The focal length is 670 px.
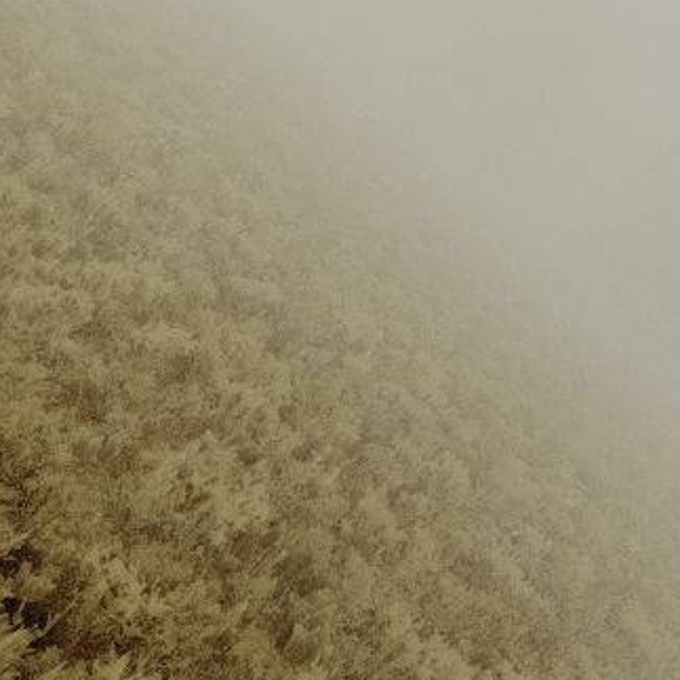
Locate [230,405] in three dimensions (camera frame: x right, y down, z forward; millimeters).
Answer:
(-1114, 631, 7679)

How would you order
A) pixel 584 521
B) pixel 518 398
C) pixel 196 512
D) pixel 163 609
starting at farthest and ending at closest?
pixel 518 398 → pixel 584 521 → pixel 196 512 → pixel 163 609

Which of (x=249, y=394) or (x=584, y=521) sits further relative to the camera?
(x=584, y=521)

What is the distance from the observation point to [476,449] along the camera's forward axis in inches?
457

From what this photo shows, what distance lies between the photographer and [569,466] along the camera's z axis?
13.7 m

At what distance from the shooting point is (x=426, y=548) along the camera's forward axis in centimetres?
742

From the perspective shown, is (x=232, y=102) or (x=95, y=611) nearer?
(x=95, y=611)

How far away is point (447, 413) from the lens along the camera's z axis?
11443 millimetres

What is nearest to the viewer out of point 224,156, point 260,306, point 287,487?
point 287,487

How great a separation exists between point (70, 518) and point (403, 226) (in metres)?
16.3

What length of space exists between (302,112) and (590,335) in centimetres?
1952

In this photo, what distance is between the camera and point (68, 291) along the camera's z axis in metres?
6.81

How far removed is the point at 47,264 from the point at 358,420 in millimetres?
4056

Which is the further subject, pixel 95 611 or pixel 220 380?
pixel 220 380

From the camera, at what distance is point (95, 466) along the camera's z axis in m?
5.94

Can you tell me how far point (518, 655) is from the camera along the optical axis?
7.67 m

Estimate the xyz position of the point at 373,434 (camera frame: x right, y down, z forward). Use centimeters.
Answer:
(51, 118, 922)

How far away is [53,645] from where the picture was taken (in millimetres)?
4844

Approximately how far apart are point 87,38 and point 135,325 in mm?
7426

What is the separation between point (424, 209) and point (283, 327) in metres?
16.3

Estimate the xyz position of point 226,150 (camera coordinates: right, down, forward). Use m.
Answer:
(-2.26, -3.94, 13.79)
